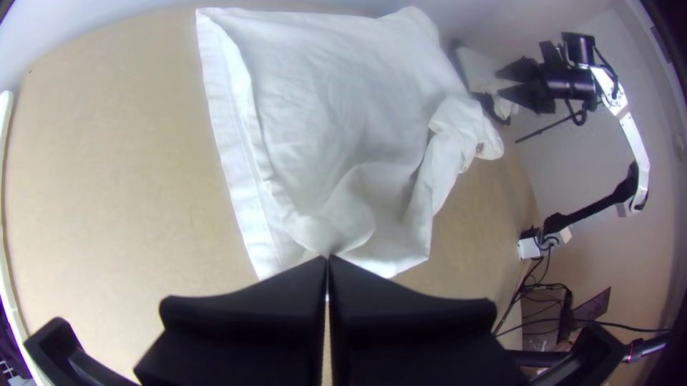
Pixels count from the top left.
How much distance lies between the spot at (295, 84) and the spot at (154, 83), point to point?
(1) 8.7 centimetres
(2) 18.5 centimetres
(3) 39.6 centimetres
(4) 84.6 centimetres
(2)
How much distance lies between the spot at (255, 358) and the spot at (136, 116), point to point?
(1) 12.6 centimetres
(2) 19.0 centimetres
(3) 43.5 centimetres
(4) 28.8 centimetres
(4)
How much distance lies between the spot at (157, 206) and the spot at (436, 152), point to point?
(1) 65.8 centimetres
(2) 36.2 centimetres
(2)
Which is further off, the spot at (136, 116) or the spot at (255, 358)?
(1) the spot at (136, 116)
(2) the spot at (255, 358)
(1)
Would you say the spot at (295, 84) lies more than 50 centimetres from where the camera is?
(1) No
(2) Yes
(1)
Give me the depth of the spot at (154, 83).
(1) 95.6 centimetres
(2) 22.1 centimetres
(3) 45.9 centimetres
(2)
